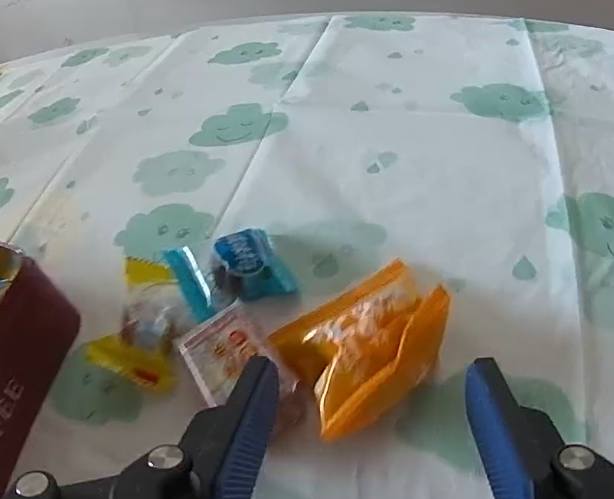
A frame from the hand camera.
Comparing the surface at (573, 37) with the surface at (331, 252), the object at greater depth is the surface at (573, 37).
Looking through the camera, the surface at (94, 131) is about 354 mm away.
The estimated depth of the surface at (194, 165) from the camera is 293 mm.
The surface at (419, 56) appears at a camera distance of 332 mm.
distance from the surface at (573, 37) to the surface at (194, 165) is roughly 324 mm
The camera sees the surface at (580, 3) at a depth of 810 mm.
The estimated depth of the surface at (3, 238) from the camera is 292 mm.
The real-world distance between the surface at (94, 131) and the surface at (3, 238) is approximately 117 mm.
